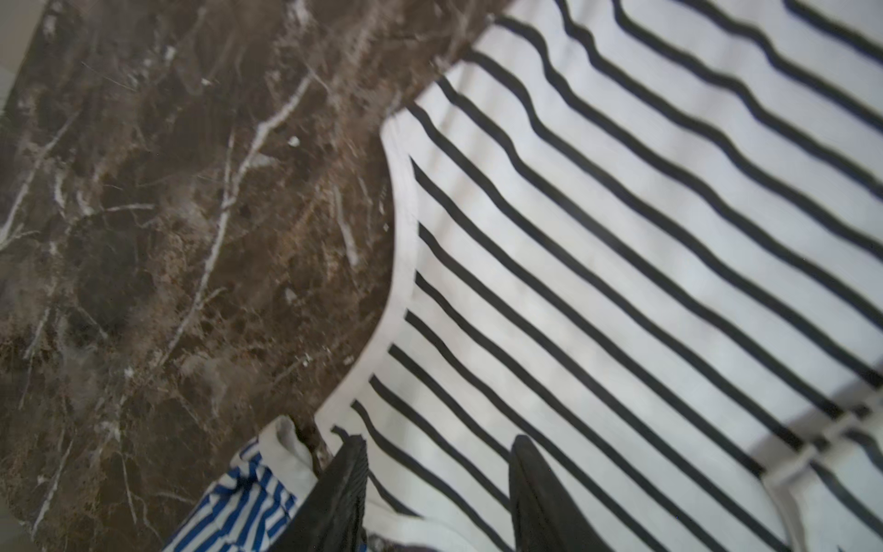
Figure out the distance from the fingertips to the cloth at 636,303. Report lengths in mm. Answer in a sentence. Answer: The cloth at 636,303 is located 109mm from the end effector's fingertips.
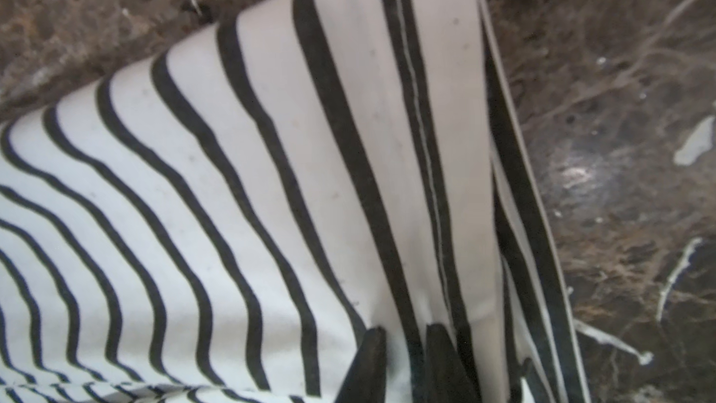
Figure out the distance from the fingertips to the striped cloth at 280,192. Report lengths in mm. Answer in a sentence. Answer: The striped cloth at 280,192 is located 54mm from the end effector's fingertips.
